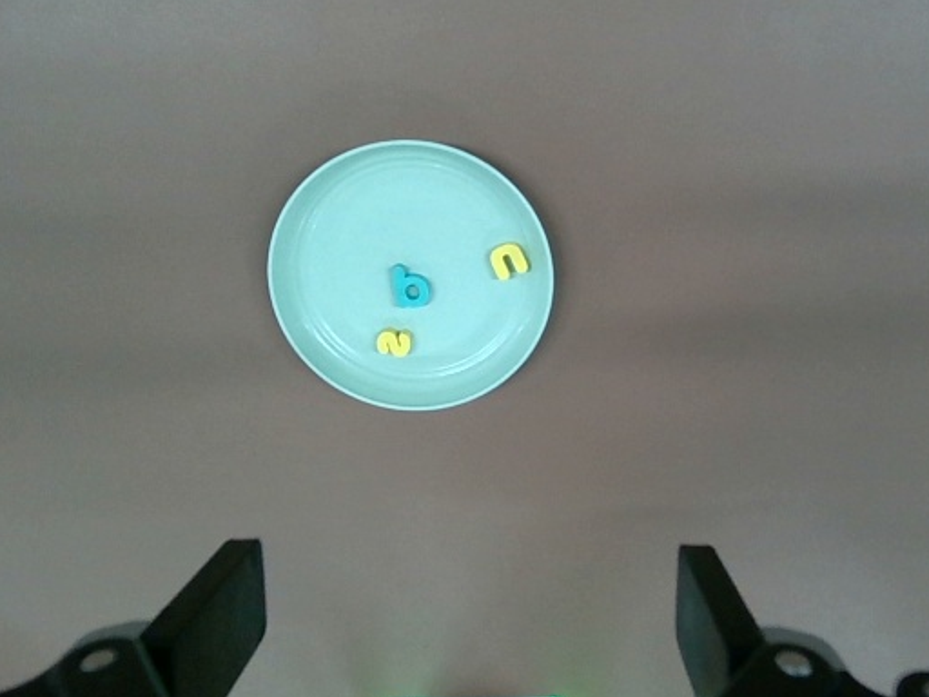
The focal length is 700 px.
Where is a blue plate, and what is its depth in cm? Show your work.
Location: (412, 278)
Endpoints: (269, 274), (552, 274)
Size in the image = 552 - 269 = 283 px
Real size ≈ 19.8 cm
Distance from the camera = focal length × real size / size in the image = 700 × 19.8 / 283 = 49.0 cm
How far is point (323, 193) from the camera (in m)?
0.484
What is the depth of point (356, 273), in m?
0.510
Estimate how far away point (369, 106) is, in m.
0.475
